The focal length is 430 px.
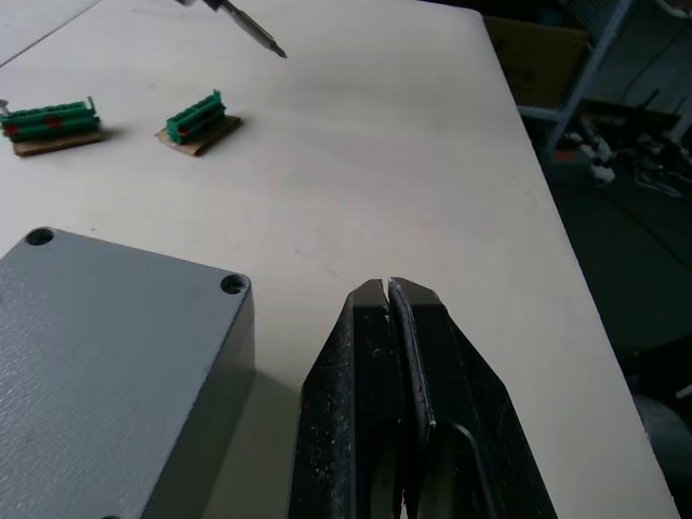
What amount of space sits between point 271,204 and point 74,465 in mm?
166

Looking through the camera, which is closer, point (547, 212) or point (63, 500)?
point (63, 500)

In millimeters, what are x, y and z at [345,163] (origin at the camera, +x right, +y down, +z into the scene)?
(-1, -60, 273)

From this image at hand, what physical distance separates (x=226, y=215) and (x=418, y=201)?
112mm

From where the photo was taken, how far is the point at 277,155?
27.0 cm

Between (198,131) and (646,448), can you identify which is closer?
(646,448)

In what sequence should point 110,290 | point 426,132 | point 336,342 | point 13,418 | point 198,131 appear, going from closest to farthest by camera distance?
point 336,342, point 13,418, point 110,290, point 198,131, point 426,132

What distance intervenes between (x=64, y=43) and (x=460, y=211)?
33.3 cm

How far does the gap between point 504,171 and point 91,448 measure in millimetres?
278

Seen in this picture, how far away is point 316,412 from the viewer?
2.45 inches

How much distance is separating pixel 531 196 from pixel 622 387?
0.433ft

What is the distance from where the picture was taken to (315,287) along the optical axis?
0.203m

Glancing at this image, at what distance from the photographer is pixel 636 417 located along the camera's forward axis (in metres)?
0.180

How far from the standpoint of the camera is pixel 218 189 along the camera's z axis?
0.240 metres

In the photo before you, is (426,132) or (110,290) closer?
(110,290)

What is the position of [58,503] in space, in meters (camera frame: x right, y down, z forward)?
(-0.059, 0.050, 0.085)

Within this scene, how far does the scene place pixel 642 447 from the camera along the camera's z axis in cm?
17.2

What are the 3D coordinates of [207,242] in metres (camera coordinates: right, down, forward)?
(-0.070, -0.008, 0.213)

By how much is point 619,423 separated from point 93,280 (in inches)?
8.10

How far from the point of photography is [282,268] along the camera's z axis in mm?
208

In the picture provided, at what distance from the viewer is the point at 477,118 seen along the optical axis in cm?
33.6

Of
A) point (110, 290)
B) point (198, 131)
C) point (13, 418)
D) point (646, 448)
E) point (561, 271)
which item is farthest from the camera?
point (198, 131)

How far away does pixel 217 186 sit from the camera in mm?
242
